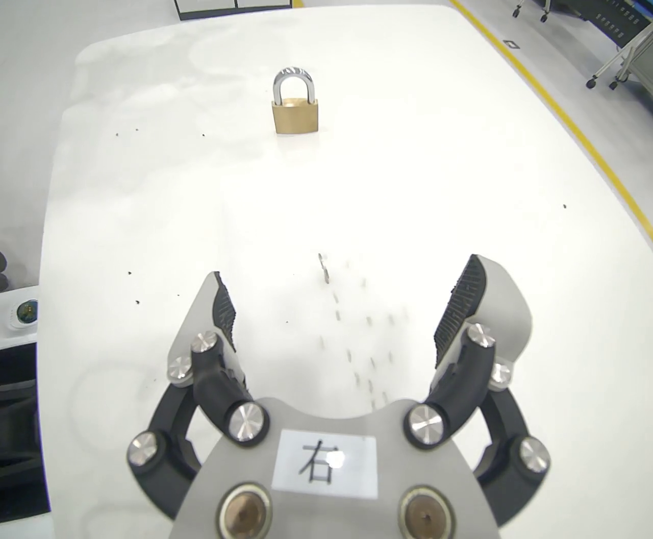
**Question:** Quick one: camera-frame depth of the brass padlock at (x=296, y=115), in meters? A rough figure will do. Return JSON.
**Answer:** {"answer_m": 0.24}

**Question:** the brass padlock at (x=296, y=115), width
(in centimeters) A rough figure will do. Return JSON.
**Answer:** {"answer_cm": 4}

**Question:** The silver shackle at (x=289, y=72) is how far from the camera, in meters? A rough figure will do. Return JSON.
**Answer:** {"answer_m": 0.22}

